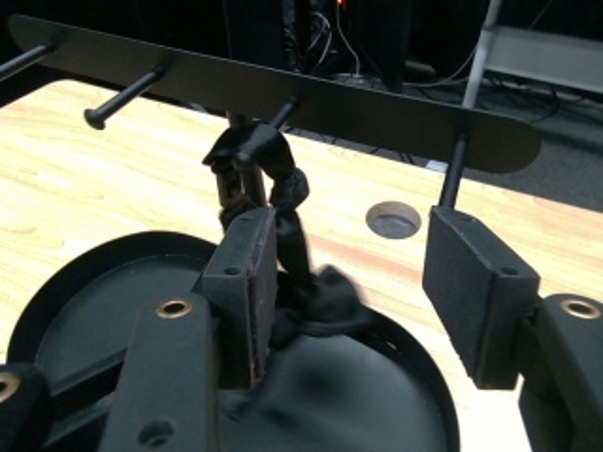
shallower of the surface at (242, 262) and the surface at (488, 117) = surface at (242, 262)
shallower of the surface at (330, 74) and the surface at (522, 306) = surface at (522, 306)
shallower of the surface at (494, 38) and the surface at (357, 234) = surface at (357, 234)
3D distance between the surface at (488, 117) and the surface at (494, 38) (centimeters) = 144.8
